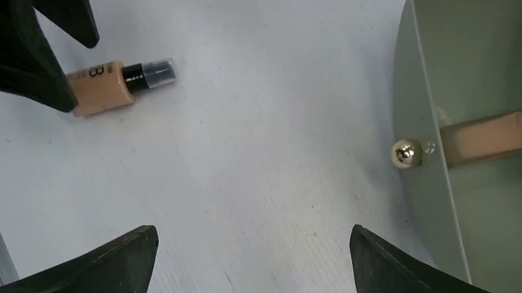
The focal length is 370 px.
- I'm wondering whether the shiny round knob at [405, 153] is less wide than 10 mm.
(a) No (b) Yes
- (a)
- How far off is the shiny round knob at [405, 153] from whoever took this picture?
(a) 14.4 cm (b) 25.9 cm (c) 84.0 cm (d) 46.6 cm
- (b)
